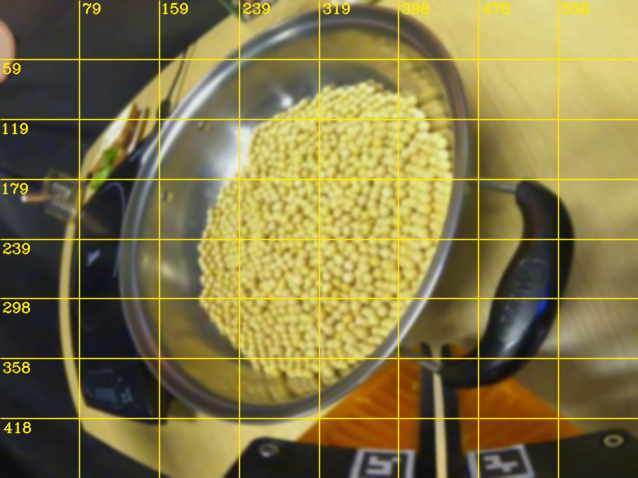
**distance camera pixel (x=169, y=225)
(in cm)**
about 28.4 cm

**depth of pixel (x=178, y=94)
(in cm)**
about 51.2 cm

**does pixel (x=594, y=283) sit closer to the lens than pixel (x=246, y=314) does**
yes

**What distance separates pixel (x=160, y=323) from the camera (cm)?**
about 23.9 cm

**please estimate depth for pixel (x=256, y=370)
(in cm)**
about 21.0 cm

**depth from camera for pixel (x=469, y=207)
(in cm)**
about 17.8 cm

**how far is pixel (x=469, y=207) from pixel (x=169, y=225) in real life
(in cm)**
about 22.7 cm

